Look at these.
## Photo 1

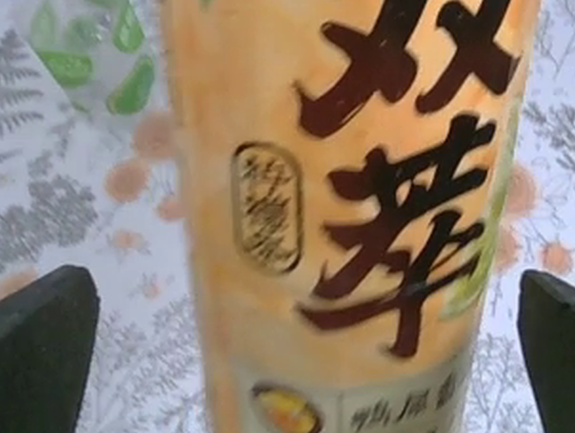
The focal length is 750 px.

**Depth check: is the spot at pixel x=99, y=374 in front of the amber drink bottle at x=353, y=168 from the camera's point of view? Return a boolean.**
false

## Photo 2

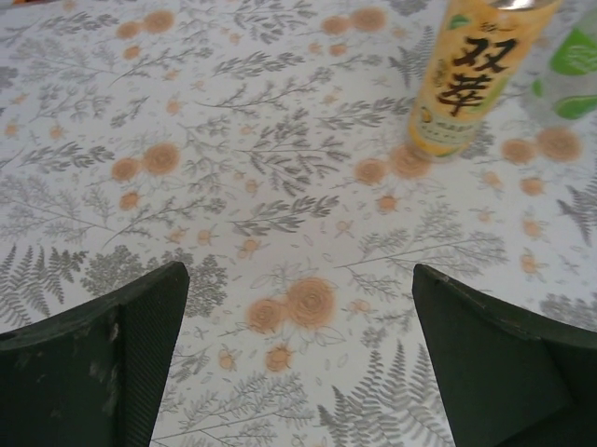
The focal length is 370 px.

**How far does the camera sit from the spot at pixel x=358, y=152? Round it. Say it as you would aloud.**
thirty-eight centimetres

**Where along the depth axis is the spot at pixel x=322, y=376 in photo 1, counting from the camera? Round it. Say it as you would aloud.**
fourteen centimetres

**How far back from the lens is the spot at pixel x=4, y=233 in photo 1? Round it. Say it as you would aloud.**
fifty-one centimetres

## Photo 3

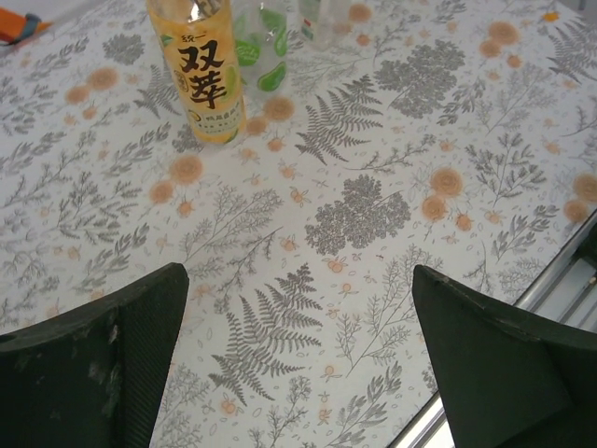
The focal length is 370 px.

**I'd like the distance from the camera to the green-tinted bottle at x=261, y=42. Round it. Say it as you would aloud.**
forty-one centimetres

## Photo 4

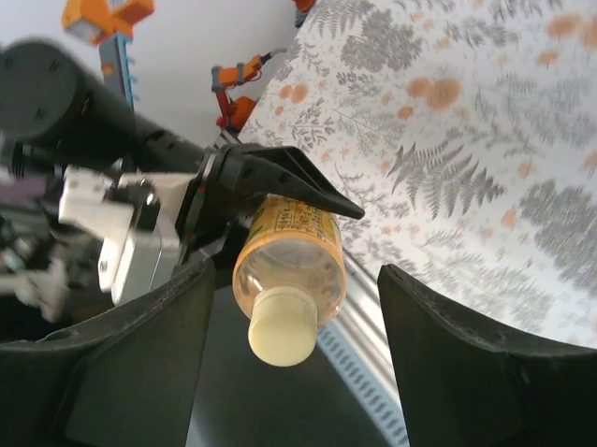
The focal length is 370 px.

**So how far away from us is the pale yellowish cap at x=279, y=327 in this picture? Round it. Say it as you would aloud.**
fifteen centimetres

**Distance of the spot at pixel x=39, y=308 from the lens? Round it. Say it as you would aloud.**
one hundred twenty-seven centimetres

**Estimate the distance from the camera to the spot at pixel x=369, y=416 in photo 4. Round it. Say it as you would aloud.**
forty-eight centimetres

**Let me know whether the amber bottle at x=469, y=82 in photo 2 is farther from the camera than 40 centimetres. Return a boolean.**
false

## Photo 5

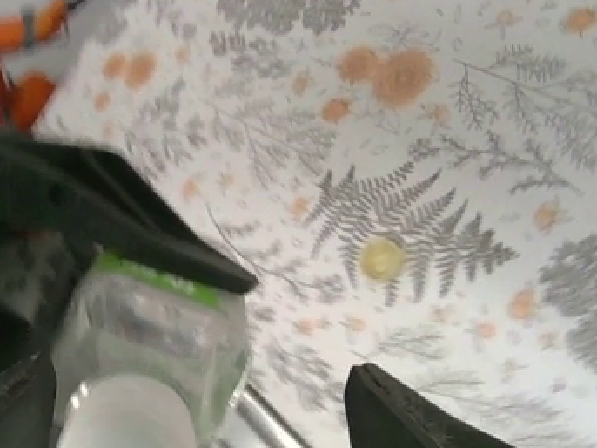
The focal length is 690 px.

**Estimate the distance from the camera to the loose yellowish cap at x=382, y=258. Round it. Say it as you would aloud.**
fifty centimetres

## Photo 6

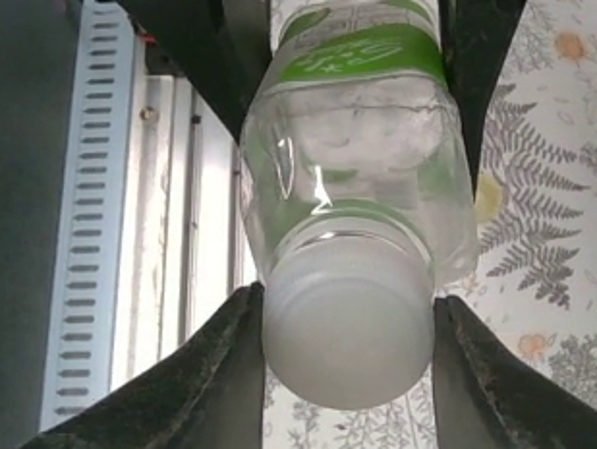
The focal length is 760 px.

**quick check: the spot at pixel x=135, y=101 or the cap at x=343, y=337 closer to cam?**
the cap at x=343, y=337

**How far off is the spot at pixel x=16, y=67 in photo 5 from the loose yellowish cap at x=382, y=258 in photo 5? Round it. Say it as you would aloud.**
fifty-one centimetres

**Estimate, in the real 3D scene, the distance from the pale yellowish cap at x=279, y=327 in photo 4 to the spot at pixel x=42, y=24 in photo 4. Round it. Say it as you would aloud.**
sixty-seven centimetres

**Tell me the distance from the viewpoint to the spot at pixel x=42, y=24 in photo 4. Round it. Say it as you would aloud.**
fifty-seven centimetres

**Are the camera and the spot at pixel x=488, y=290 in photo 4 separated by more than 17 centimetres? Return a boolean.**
true

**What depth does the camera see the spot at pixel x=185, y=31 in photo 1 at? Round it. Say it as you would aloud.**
eleven centimetres

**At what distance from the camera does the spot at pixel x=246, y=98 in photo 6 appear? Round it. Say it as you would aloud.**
twenty centimetres

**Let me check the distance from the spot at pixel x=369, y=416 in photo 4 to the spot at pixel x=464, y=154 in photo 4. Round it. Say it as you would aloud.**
thirty-six centimetres

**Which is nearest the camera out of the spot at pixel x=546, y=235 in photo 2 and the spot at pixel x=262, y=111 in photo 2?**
the spot at pixel x=546, y=235 in photo 2

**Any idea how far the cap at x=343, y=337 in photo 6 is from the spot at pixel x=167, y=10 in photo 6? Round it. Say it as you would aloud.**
eight centimetres

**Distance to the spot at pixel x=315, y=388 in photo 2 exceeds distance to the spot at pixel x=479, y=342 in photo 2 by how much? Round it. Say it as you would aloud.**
twenty-one centimetres

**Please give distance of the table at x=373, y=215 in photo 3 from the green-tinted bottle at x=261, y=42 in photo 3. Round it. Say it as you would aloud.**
twenty-four centimetres

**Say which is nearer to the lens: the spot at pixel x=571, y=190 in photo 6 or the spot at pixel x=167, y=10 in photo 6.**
the spot at pixel x=167, y=10 in photo 6

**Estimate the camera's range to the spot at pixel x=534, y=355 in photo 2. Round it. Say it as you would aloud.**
seven centimetres

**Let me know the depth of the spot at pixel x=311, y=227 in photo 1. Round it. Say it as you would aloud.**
twelve centimetres

